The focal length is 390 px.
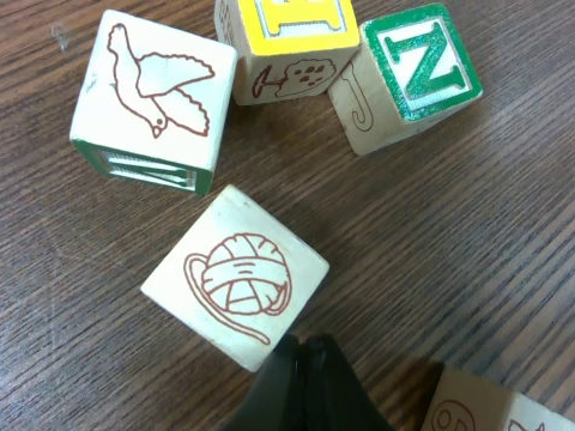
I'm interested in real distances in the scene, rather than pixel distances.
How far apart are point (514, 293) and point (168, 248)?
0.12 m

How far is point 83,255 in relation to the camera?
4.11 inches

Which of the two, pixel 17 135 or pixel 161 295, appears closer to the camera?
pixel 161 295

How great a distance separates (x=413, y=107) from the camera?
0.328 ft

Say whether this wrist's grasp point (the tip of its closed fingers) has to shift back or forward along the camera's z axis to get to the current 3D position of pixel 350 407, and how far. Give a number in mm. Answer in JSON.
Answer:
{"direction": "back", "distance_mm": 36}

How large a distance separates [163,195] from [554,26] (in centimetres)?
17.4

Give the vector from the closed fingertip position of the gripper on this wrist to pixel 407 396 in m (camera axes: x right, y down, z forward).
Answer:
(0.034, 0.024, 0.026)

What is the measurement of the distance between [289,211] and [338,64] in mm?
45

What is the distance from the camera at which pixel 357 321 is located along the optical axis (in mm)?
120

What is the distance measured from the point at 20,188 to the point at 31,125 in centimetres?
1.7

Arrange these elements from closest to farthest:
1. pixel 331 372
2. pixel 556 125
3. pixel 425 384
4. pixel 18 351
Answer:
pixel 331 372, pixel 18 351, pixel 425 384, pixel 556 125

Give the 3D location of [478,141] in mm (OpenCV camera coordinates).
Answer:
(72, -28, 141)

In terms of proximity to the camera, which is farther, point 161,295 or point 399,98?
point 399,98

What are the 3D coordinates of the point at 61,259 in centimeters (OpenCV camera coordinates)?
(-5.8, 1.1, 10.3)

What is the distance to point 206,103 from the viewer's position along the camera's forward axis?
0.284 ft

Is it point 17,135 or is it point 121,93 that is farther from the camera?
point 17,135

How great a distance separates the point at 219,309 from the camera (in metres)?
0.08

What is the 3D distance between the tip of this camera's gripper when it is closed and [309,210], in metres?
0.04

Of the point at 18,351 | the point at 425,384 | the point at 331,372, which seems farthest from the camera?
the point at 425,384

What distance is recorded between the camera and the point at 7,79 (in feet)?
0.35

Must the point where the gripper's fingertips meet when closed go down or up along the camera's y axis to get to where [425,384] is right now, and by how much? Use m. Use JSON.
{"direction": "down", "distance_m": 0.021}

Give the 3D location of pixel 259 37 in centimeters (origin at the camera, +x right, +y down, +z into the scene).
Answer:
(-0.6, -4.2, 9.2)

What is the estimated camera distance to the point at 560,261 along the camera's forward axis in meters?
0.14

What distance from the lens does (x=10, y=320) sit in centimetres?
9.8

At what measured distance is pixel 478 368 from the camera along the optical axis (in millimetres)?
128

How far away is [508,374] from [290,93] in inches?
4.76

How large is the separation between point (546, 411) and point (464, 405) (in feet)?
0.07
